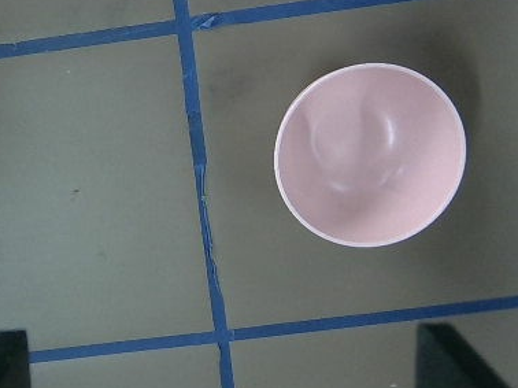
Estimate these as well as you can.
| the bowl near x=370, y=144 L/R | right |
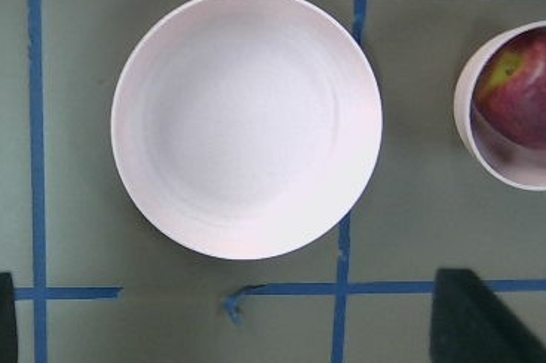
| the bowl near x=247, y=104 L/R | right |
